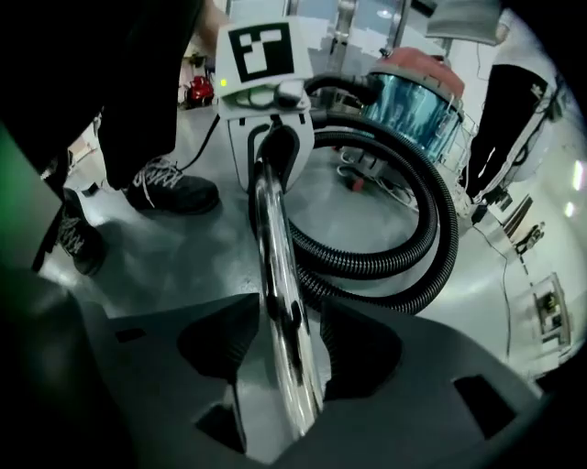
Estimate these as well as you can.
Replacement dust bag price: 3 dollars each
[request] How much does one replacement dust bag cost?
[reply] 3 dollars
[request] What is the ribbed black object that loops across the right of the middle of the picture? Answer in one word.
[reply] Hose
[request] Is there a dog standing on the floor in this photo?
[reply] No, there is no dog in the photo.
[request] What's the distance to the surface at <311, 291> from the camera position?
[reply] About 17.1 cm.
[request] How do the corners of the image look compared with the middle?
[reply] The corners are mostly dark, while the middle is brighter.
[request] Distance from camera to the surface at <320, 143>: does it exceed 12 cm?
[reply] Yes.
